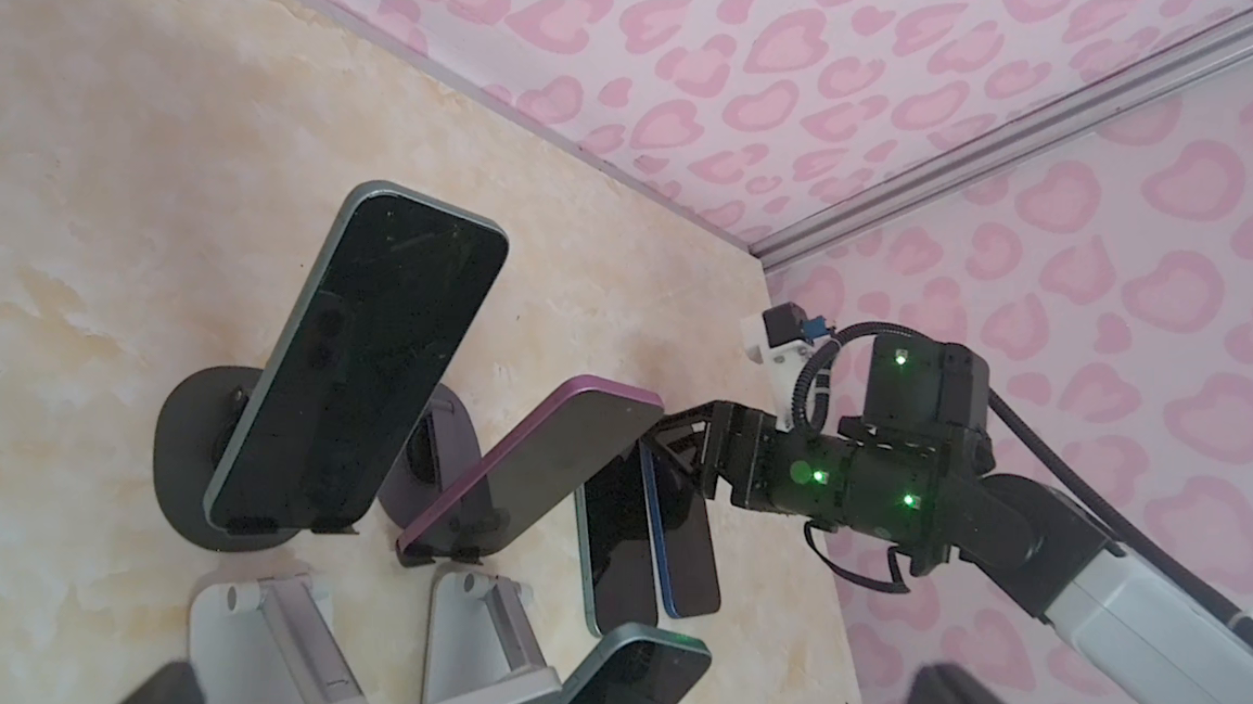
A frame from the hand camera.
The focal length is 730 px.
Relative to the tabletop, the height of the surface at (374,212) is 161 millimeters.
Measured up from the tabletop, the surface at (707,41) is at 141 millimeters.
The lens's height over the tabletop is 343 millimeters.
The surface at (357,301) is 134 millimeters above the tabletop.
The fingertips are 268 millimeters off the tabletop.
